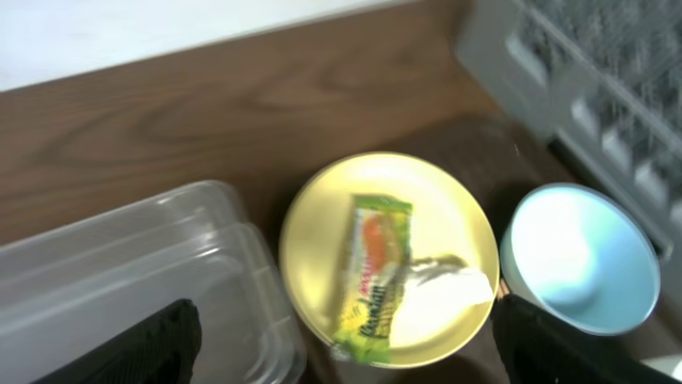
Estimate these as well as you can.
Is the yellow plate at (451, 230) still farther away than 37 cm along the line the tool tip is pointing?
No

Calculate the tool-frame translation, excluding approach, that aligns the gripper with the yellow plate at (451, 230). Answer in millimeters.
Right by 100 mm, down by 101 mm

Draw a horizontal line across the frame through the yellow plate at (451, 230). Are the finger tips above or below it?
Below

